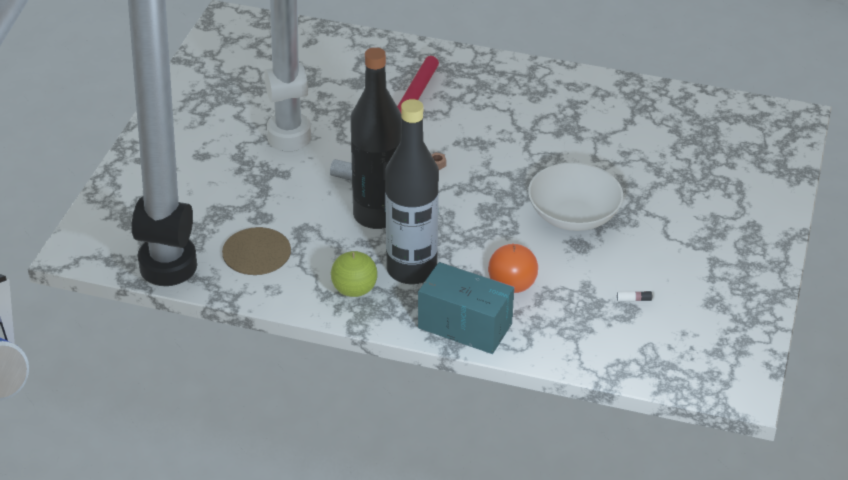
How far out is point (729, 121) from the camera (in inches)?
107.95

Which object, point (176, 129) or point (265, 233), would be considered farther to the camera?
point (176, 129)

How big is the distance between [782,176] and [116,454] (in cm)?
153.8

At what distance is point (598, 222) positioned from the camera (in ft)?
8.175

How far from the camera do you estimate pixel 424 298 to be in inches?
91.81

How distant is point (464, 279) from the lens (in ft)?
7.697

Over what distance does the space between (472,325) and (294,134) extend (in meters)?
0.518

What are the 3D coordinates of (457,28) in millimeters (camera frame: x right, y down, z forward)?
(92, -582, 4570)

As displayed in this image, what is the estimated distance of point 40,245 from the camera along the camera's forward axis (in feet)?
12.792

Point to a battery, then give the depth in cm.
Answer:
(634, 296), 241.4 cm

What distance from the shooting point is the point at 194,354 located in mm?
3639

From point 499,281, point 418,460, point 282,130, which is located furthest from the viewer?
point 418,460

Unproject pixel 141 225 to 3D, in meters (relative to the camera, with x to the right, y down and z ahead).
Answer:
(-0.405, -0.021, 2.379)

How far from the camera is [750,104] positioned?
2.777 metres

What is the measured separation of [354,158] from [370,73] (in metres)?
0.153

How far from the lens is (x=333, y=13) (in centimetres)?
461.9

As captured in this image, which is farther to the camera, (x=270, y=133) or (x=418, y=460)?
(x=418, y=460)

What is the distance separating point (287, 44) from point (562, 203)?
490mm

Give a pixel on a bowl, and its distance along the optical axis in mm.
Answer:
[575, 196], 2590 mm
